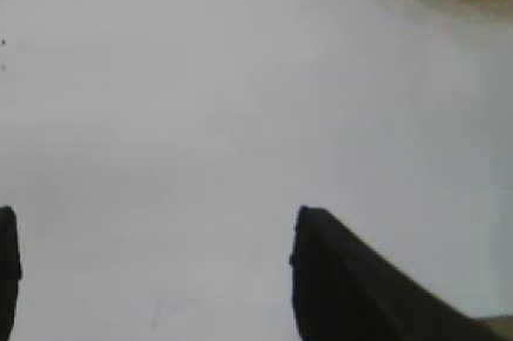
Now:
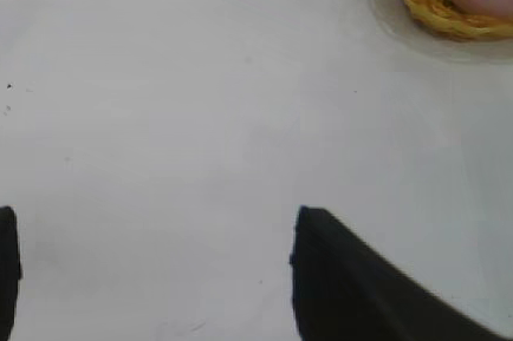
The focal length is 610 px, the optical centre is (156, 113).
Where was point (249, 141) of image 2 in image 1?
[251, 105]
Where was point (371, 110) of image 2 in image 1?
[379, 72]
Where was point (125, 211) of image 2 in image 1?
[121, 179]
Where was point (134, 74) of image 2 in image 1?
[131, 31]
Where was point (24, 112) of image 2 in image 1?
[16, 71]
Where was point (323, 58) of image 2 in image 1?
[331, 14]
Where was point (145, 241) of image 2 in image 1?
[142, 210]
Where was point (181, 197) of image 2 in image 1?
[179, 165]
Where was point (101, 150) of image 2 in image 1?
[96, 113]
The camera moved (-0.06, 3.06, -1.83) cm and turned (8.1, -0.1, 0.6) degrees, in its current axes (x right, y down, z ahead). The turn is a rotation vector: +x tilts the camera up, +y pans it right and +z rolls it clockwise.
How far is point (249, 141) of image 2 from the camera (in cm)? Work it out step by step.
In image 1: (251, 105)
Lens distortion: small
Corrected for the turn = (251, 105) rotated by (-8.1, 0.1, -0.6) degrees = (253, 191)
Disparity in y = 191 − 141 = 50 px
Pixels from centre = 191 − 113 = 78 px
Depth = (focal length × move down − pixels from centre × move ahead) ÷ disparity = (610 × 3.06 − 78 × (-1.83)) ÷ 50 = (1866.6 − (-142.74)) ÷ 50 = 2009.34 ÷ 50 = 40.2 cm
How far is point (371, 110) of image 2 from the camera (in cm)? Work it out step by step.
In image 1: (379, 72)
Lens distortion: small
Corrected for the turn = (379, 72) rotated by (-8.1, 0.1, -0.6) degrees = (380, 156)
Disparity in y = 156 − 110 = 46 px
Pixels from centre = 156 − 113 = 43 px
Depth = (focal length × move down − pixels from centre × move ahead) ÷ disparity = (610 × 3.06 − 43 × (-1.83)) ÷ 46 = (1866.6 − (-78.69)) ÷ 46 = 1945.29 ÷ 46 = 42.3 cm
